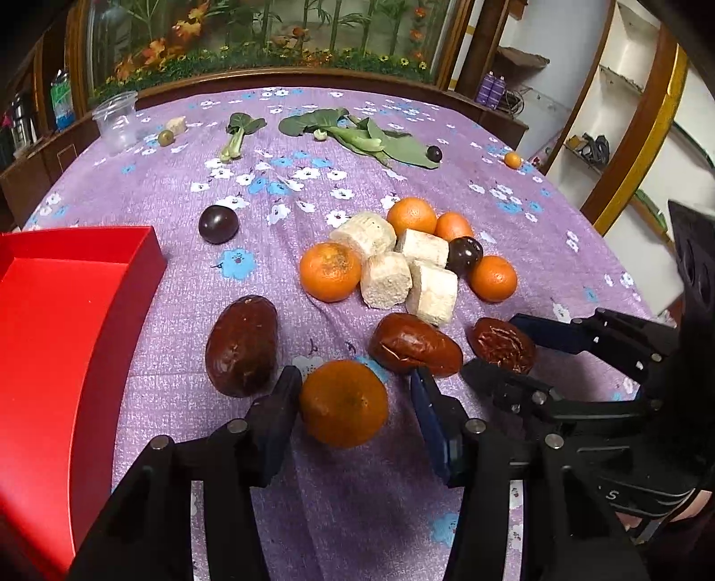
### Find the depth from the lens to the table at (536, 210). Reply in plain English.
From the viewpoint of this photo, the table at (536, 210) is 12.1 in away.

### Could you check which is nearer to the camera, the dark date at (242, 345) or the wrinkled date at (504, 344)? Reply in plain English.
Between the dark date at (242, 345) and the wrinkled date at (504, 344), the one closer to the camera is the dark date.

